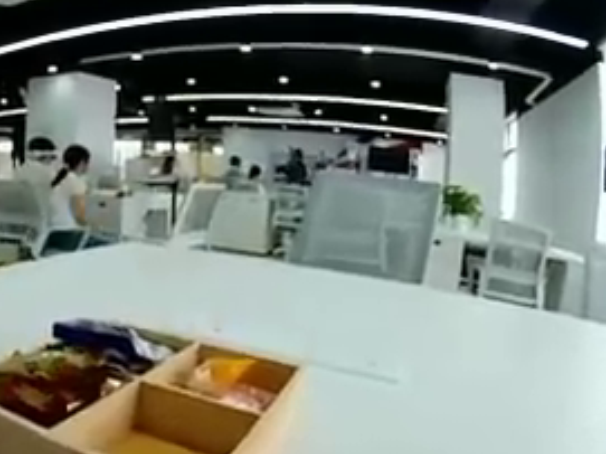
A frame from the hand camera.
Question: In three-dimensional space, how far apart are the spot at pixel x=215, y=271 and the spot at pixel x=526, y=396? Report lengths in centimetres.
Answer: About 66.8 cm

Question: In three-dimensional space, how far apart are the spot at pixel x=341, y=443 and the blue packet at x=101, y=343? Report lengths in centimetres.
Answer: About 20.9 cm

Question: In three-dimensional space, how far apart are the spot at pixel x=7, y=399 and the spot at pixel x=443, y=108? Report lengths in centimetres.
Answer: About 640.0 cm

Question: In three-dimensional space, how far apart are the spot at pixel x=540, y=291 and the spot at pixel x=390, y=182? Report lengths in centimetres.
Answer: About 211.5 cm

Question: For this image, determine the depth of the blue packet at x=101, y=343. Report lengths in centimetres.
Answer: About 33.0 cm

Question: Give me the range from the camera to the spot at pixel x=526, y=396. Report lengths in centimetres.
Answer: About 49.4 cm

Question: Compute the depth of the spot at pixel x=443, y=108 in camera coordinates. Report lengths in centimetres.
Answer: About 602.8 cm

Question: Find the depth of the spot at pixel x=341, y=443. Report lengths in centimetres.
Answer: About 35.0 cm

